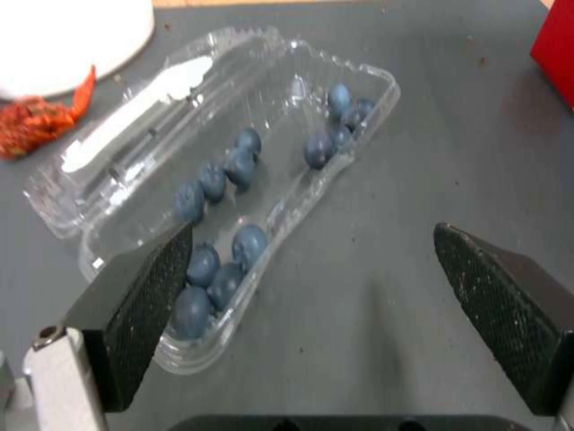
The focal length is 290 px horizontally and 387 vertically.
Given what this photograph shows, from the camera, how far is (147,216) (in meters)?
0.194

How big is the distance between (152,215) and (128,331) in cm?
13.0

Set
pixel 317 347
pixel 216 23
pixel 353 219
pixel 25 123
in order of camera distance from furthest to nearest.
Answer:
1. pixel 216 23
2. pixel 25 123
3. pixel 353 219
4. pixel 317 347

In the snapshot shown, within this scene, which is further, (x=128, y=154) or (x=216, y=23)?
(x=216, y=23)

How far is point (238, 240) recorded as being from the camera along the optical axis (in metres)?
0.161

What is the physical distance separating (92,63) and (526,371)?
0.348 meters

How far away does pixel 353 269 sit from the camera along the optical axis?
0.533 feet

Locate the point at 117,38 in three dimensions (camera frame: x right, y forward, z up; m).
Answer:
(-0.167, 0.283, 0.132)

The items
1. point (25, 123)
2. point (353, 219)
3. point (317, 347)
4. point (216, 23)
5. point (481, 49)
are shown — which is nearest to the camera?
point (317, 347)

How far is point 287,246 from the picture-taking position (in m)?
0.174

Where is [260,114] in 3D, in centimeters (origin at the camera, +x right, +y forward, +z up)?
(-2.3, 24.6, 6.5)

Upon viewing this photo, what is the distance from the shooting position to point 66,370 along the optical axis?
0.063m

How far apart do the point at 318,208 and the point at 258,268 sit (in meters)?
0.053

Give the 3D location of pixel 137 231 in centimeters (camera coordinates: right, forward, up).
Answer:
(-9.7, 18.8, -0.8)

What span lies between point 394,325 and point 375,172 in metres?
0.086

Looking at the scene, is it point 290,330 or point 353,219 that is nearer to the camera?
point 290,330

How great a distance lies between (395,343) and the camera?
0.458 feet

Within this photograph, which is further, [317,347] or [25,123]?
[25,123]

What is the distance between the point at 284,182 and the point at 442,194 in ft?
0.342

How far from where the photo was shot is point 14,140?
22.1cm

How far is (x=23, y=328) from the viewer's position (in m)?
0.157

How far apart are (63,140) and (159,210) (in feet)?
0.406

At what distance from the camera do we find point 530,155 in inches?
7.86
